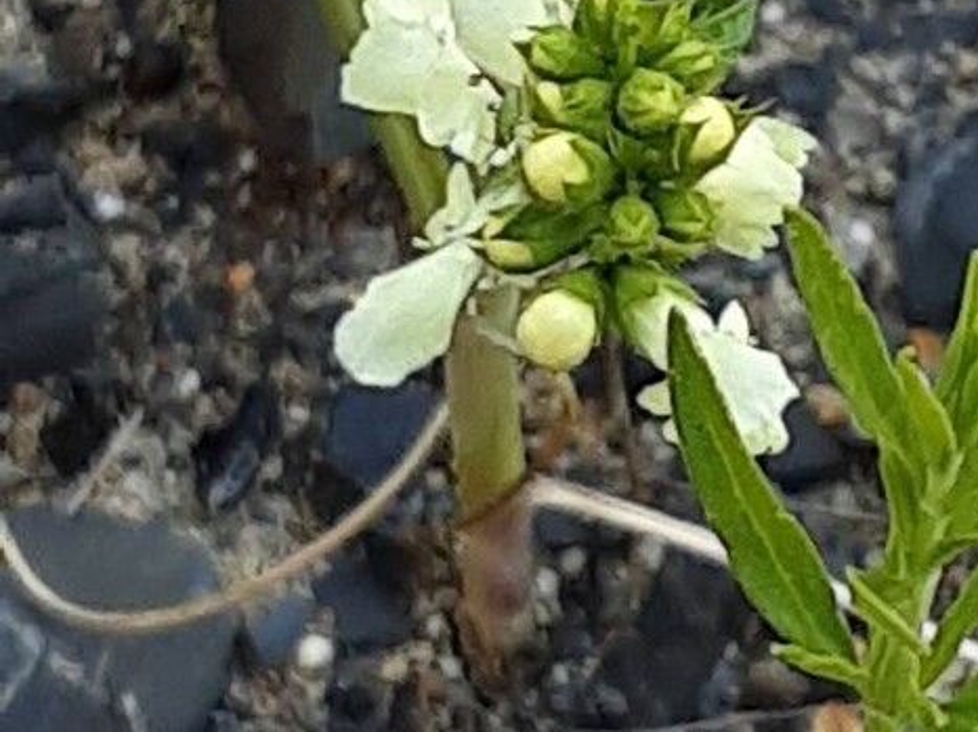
Input: Can you estimate how long the narrow lanceolate leaf at pixel (750, 512) is? Measure in cm. Leave out the unit.
Output: 2.3
Input: How much is the width of the narrow lanceolate leaf at pixel (750, 512)? Measure in cm. Leave out the unit.
Output: 0.4
Input: What's the depth of the thin dry stick at pixel (718, 556) in this frame? Measure in cm. Leave out the unit.
Output: 34.8
